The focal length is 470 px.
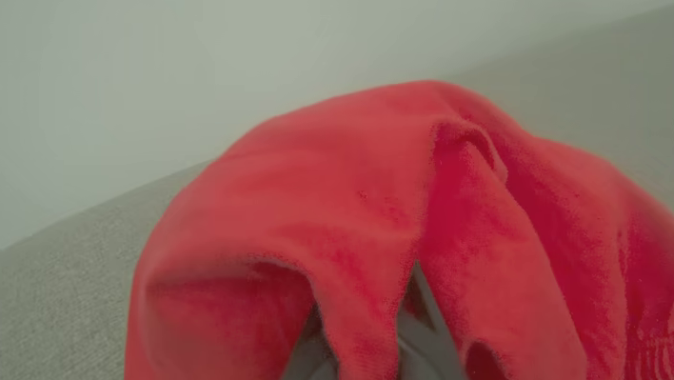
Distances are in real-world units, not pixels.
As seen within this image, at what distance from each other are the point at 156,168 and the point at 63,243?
0.234m

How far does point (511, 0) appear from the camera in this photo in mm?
661

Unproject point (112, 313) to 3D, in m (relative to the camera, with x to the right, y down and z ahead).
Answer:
(-0.102, 0.057, 0.216)

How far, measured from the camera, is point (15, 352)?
215 millimetres

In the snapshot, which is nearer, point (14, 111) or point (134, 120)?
point (14, 111)

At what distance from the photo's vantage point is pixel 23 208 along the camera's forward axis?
1.488ft

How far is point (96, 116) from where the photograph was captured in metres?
0.451

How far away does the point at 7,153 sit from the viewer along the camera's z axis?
16.72 inches

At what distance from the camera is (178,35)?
1.487 ft

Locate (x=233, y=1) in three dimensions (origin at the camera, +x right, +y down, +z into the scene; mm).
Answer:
(-99, -180, 465)

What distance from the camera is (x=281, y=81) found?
53.3 centimetres

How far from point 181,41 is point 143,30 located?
35 millimetres

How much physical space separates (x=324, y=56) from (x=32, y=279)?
381 millimetres

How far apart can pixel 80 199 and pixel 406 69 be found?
1.330 feet

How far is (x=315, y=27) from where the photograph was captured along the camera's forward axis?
1.710 feet

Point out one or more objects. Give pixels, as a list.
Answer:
- plain red garment (520,221)
